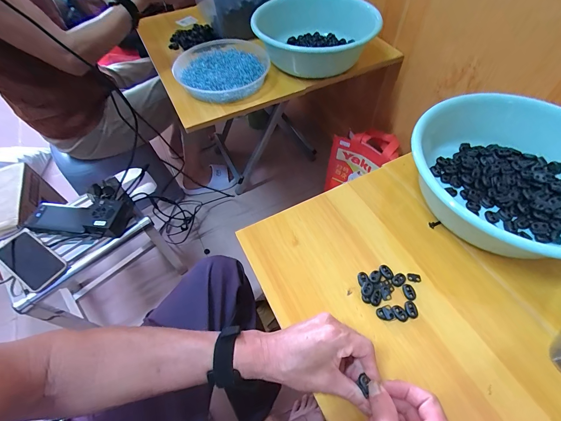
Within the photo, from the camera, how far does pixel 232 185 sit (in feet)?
3.454

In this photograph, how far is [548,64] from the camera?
0.460m

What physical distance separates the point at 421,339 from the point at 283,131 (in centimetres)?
87.7

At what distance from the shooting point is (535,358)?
0.345 metres

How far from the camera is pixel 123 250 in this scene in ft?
2.737

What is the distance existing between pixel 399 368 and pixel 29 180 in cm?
91.9

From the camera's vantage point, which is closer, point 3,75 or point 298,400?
point 3,75

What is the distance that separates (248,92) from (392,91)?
0.411 meters

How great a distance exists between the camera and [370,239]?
1.398ft

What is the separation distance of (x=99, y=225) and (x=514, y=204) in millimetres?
755

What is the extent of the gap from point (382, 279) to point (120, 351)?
0.328 metres

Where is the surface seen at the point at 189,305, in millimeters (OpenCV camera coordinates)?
(-182, 189, 568)

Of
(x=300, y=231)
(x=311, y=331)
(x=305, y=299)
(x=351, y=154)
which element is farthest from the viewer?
(x=351, y=154)

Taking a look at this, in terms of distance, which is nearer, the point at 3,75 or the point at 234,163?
the point at 3,75

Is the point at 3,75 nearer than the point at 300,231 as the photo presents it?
No

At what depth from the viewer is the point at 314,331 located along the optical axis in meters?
0.306

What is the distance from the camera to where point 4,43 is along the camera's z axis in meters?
0.456

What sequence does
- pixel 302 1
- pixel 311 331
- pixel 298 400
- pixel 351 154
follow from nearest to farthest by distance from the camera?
pixel 311 331
pixel 302 1
pixel 298 400
pixel 351 154

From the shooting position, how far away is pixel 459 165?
481mm

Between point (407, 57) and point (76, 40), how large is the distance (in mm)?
689

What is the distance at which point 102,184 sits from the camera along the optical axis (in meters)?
0.690

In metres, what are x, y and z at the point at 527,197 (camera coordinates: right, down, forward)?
(0.377, -0.020, 0.434)

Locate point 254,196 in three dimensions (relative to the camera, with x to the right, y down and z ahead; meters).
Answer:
(-0.102, -0.055, 1.094)
